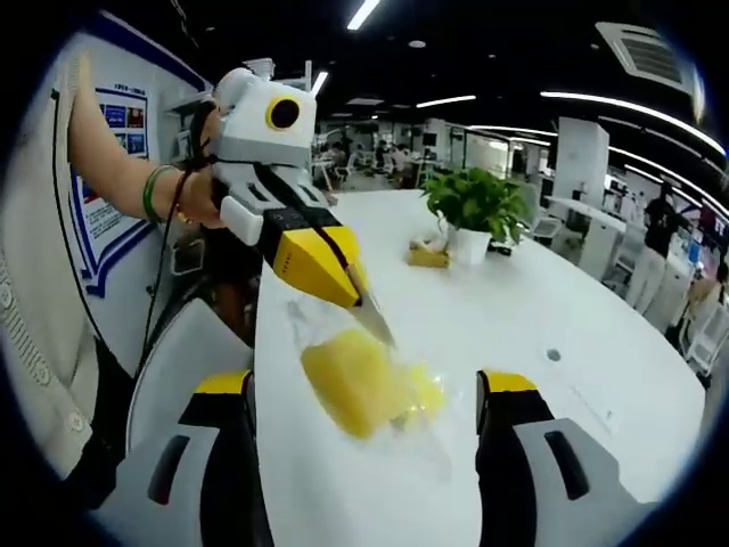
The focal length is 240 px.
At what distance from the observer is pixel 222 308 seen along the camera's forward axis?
1.50 m

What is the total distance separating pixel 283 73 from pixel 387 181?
3.40 meters

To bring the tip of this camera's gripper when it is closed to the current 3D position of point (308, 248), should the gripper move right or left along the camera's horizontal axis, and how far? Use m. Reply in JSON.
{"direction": "left", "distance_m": 0.039}

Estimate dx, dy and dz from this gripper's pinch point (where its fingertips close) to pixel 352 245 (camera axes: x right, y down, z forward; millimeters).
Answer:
(-19, -69, 10)

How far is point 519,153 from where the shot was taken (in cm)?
442.0

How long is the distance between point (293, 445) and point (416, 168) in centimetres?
585.1

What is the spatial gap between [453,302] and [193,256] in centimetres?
187.0

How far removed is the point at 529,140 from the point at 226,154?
20.371 ft

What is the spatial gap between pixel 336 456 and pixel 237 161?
0.37m

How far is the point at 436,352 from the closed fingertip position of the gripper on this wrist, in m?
0.36

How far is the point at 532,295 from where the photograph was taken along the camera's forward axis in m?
0.59

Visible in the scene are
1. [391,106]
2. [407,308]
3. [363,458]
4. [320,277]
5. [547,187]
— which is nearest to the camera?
[320,277]

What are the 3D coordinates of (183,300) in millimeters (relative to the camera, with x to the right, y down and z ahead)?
(-1583, 270, 1636)

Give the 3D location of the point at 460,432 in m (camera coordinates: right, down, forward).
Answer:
(0.147, 0.254, 0.289)

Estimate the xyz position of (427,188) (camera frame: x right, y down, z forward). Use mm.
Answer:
(205, -269, 752)

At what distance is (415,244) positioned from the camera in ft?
2.43

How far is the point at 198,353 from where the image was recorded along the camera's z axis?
300mm

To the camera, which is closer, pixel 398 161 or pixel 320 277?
pixel 320 277

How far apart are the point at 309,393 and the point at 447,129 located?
6.26 metres

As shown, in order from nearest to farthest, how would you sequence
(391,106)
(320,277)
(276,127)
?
(320,277)
(276,127)
(391,106)

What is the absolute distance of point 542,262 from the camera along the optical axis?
2.579ft

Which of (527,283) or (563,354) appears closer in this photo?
(563,354)

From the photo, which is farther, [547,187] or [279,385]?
[547,187]

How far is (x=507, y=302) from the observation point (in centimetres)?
57.5

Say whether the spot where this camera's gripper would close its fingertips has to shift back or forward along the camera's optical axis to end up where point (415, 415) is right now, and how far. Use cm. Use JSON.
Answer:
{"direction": "forward", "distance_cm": 17.9}

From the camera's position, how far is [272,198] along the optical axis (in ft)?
0.44

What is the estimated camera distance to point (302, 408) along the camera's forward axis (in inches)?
13.21
